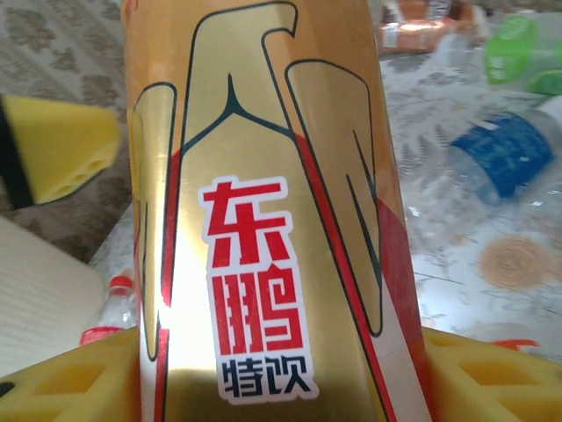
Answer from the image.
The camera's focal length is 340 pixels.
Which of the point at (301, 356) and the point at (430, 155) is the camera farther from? point at (430, 155)
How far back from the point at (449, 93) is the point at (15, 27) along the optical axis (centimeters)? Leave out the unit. 16.9
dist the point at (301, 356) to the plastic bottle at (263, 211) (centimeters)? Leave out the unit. 2.5
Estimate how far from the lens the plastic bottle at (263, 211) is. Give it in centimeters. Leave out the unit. 6.0
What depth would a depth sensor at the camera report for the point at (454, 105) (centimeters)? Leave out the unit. 37.2
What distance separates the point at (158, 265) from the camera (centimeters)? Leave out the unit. 6.0
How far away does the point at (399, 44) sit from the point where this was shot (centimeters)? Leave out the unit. 42.5
